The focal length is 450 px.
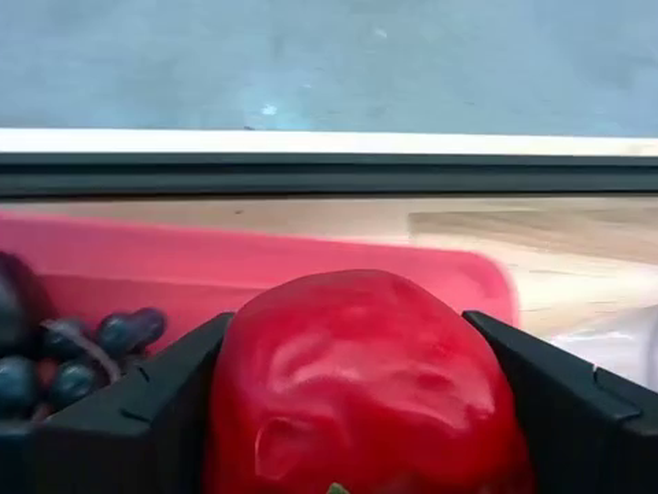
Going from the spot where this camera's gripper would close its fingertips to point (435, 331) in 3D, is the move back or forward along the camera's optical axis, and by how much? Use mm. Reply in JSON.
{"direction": "back", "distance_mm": 31}

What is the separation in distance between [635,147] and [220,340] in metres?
0.30

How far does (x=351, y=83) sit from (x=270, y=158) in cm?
93.1

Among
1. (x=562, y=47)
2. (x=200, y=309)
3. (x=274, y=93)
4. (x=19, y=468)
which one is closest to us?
(x=19, y=468)

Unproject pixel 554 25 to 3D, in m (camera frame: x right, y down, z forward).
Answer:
(0.629, -0.619, 1.257)

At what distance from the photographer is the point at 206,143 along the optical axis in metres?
0.24

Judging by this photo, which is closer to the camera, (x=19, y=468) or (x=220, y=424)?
(x=19, y=468)

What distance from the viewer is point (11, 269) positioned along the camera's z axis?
6.82 inches

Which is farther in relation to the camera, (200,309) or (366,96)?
(366,96)

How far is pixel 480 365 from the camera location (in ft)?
0.25

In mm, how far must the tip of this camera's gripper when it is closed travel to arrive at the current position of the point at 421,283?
121

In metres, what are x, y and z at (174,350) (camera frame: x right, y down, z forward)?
(-0.029, 0.019, 0.081)

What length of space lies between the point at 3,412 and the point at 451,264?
0.592 ft

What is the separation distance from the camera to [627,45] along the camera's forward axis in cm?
128.5

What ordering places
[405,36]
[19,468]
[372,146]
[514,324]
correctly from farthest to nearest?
1. [405,36]
2. [372,146]
3. [514,324]
4. [19,468]

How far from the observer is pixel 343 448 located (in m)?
0.07

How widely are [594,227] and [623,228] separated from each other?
20 mm

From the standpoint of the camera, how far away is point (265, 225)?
241mm

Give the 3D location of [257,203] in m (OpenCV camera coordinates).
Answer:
(-0.040, -0.024, 0.244)

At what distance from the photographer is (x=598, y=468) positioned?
64mm

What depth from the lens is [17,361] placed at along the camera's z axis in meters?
0.16

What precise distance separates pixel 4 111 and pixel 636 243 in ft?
3.58

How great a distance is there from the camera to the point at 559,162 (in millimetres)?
267

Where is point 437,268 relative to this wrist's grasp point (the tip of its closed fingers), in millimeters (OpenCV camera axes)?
(42, -11, 89)

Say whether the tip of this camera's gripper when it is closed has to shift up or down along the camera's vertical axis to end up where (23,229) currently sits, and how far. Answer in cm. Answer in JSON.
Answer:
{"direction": "up", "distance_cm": 2.7}

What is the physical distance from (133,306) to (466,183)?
190 mm

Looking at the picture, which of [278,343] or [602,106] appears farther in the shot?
[602,106]
